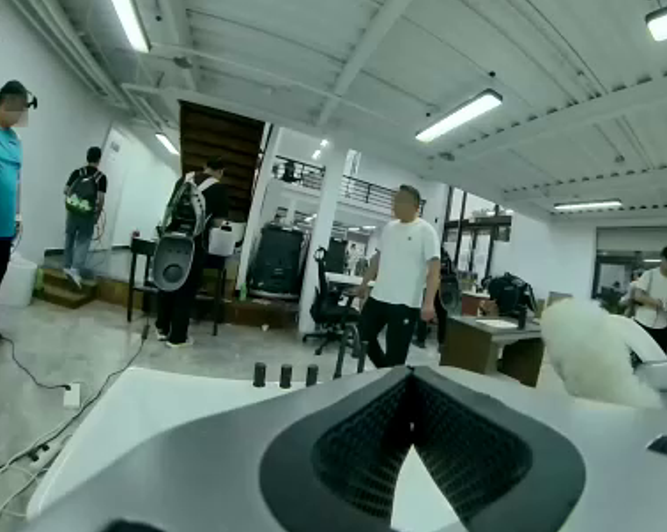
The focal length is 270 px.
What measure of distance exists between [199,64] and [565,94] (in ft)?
12.46

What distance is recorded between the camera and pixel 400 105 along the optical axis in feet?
8.35

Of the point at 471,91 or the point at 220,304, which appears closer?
the point at 471,91

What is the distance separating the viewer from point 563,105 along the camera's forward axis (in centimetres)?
156.3

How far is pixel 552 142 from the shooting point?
7.155 feet

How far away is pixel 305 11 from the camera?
5.043ft

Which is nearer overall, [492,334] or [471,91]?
[492,334]

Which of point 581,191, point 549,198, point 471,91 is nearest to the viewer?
point 471,91

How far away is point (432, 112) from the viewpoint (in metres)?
2.50

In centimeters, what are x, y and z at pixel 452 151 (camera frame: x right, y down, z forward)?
(162.6, -163.4, 325.7)

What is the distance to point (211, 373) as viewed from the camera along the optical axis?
6.750 feet

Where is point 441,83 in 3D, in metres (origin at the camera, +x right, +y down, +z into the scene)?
(0.929, -1.701, 1.972)

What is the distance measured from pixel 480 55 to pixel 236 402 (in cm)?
260.7

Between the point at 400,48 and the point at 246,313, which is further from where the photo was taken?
the point at 246,313

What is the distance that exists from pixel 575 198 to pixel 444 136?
2.93 meters

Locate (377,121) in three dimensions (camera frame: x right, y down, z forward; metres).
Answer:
(0.495, -1.834, 3.027)

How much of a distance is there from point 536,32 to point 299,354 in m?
3.42

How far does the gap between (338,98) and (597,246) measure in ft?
18.90

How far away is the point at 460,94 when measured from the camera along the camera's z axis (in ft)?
6.65

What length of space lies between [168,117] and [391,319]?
15.259ft

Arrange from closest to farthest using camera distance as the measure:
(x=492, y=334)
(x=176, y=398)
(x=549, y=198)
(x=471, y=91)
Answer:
1. (x=176, y=398)
2. (x=492, y=334)
3. (x=471, y=91)
4. (x=549, y=198)

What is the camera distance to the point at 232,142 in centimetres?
379.9

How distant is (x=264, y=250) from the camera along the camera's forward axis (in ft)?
11.81
